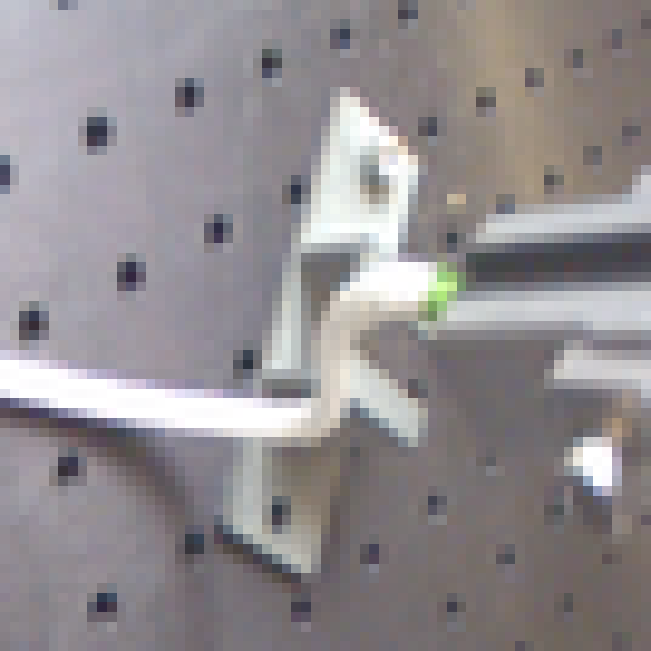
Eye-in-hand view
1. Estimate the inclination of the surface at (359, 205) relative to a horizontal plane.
3 deg
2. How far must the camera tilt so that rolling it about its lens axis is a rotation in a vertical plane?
50 deg
